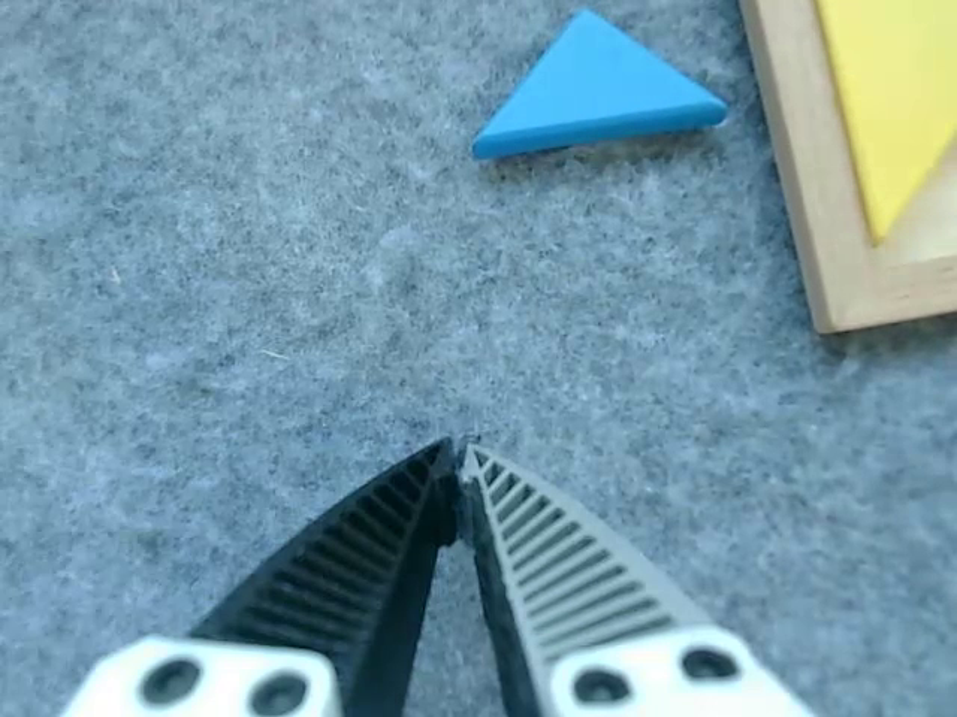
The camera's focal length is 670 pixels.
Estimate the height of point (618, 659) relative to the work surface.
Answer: Its height is 0.06 m.
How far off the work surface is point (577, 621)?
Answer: Its height is 0.05 m.
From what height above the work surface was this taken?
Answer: It's 0.13 m up.
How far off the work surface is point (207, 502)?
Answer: Its height is 0.00 m.
